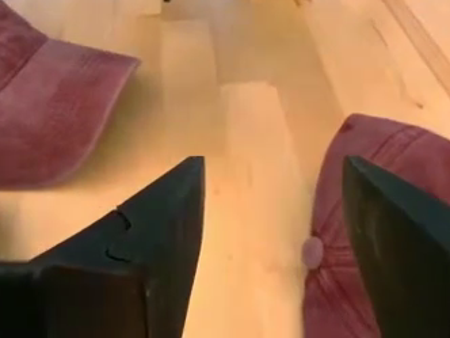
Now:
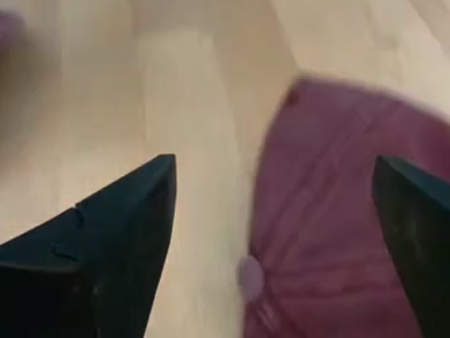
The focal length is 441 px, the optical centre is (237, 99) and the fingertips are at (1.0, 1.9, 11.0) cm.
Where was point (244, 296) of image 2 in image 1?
[307, 267]
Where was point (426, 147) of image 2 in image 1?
[443, 163]
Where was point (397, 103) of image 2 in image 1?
[425, 131]
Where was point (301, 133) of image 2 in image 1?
[354, 149]
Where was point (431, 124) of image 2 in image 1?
out of view
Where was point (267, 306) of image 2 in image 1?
[324, 271]
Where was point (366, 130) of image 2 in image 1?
[401, 150]
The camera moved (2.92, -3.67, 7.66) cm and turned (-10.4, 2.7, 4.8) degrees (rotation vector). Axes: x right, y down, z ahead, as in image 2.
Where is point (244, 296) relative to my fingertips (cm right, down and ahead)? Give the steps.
Same point in image 1: (307, 267)
Lens distortion: small
Corrected for the turn = (307, 267) rotated by (10.4, -2.7, -4.8) degrees = (293, 175)
Shift in y = 175 - 296 = -121 px
Pixels from centre = 175 - 99 = 76 px
Depth = (focal length * move down - pixels from centre * move ahead) / shift = (441 * (-3.67) - 76 * 7.66) / (-121) = (-1618.47 - 582.16) / (-121) = -2200.63 / (-121) = 18.2 cm
Right of the camera = (x - centre x) * depth / focal length = (244 - 237) * 18.2 / 441 = 0.3 cm
Down from the camera = (y - centre y) * depth / focal length = (296 - 99) * 18.2 / 441 = 8.1 cm
Offset = (right, down, depth) - fingertips = (0.3, 8.1, 18.2) - (1.0, 1.9, 11.0) = (-0.7, 6.2, 7.2) cm
Is that point where the fingertips would close? no
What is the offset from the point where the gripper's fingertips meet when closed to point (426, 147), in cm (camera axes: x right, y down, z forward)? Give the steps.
Same point in image 1: (443, 163)
Lens distortion: small
Corrected for the turn = (443, 163) rotated by (10.4, -2.7, -4.8) degrees = (418, 66)
Shift in y = 66 - 147 = -81 px
Pixels from centre = 66 - 99 = -33 px
Depth = (focal length * move down - pixels from centre * move ahead) / shift = (441 * (-3.67) - (-33) * 7.66) / (-81) = (-1618.47 - (-252.78)) / (-81) = -1365.69 / (-81) = 16.9 cm
Right of the camera = (x - centre x) * depth / focal length = (426 - 237) * 16.9 / 441 = 7.2 cm
Down from the camera = (y - centre y) * depth / focal length = (147 - 99) * 16.9 / 441 = 1.8 cm
Offset = (right, down, depth) - fingertips = (7.2, 1.8, 16.9) - (1.0, 1.9, 11.0) = (6.2, -0.1, 5.9) cm
Is that point where the fingertips would close? no
